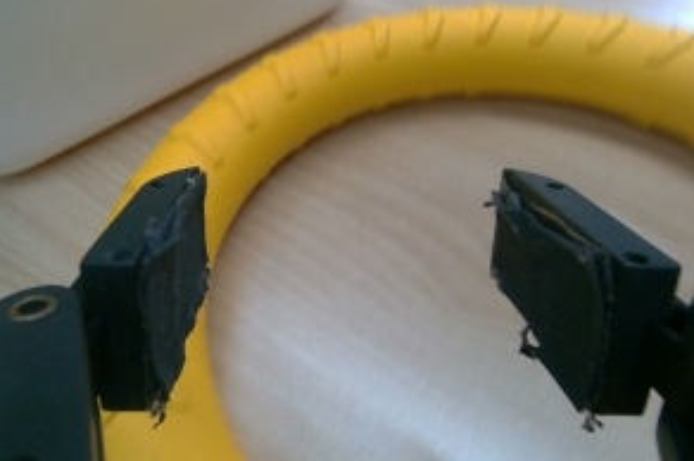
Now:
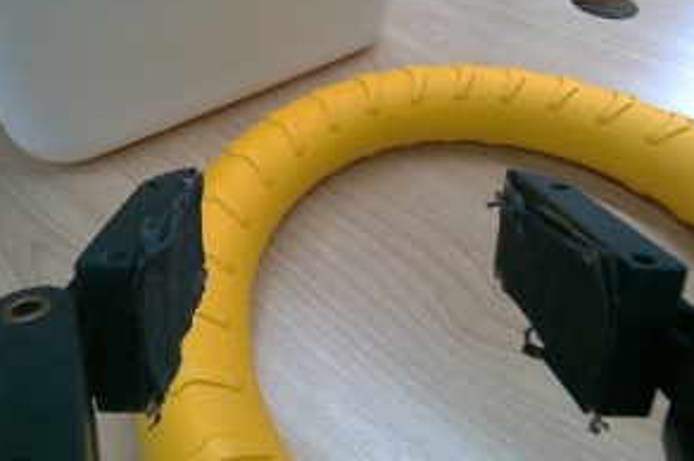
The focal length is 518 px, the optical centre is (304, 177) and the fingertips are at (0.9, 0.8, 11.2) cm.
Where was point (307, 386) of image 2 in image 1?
[284, 393]
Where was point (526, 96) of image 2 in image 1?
[504, 34]
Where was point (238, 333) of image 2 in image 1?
[201, 339]
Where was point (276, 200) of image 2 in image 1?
[231, 183]
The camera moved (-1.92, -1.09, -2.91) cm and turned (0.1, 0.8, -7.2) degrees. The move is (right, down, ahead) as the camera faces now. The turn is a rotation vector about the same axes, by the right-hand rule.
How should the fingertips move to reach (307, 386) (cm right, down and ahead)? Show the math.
In image 1: (284, 393)
Lens distortion: small
Without the rotation = (284, 393) rotated by (-0.1, -0.8, 7.2) degrees = (250, 390)
Shift in x = 250 - 307 = -57 px
Pixels from centre = 250 - 304 = -54 px
Depth = (focal length * move right - pixels from centre * move ahead) / shift = (518 * (-1.92) - (-54) * (-2.91)) / (-57) = (-994.56 - 157.14) / (-57) = -1151.7 / (-57) = 20.2 cm
Right of the camera = (x - centre x) * depth / focal length = (307 - 304) * 20.2 / 518 = 0.1 cm
Down from the camera = (y - centre y) * depth / focal length = (386 - 177) * 20.2 / 518 = 8.2 cm
Offset = (right, down, depth) - fingertips = (0.1, 8.2, 20.2) - (0.9, 0.8, 11.2) = (-0.8, 7.4, 9.0) cm
If I closed now, would that point be between the fingertips? no
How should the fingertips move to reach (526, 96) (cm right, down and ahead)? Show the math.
In image 1: (504, 34)
Lens distortion: small
Without the rotation = (504, 34) rotated by (-0.1, -0.8, 7.2) degrees = (512, 61)
Shift in y = 61 - 96 = -35 px
Pixels from centre = 61 - 177 = -116 px
Depth = (focal length * move down - pixels from centre * move ahead) / shift = (518 * (-1.09) - (-116) * (-2.91)) / (-35) = (-564.62 - 337.56) / (-35) = -902.18 / (-35) = 25.8 cm
Right of the camera = (x - centre x) * depth / focal length = (526 - 304) * 25.8 / 518 = 11.1 cm
Down from the camera = (y - centre y) * depth / focal length = (96 - 177) * 25.8 / 518 = -4.0 cm
Offset = (right, down, depth) - fingertips = (11.1, -4.0, 25.8) - (0.9, 0.8, 11.2) = (10.2, -4.8, 14.6) cm
If I closed now, would that point be between the fingertips? no
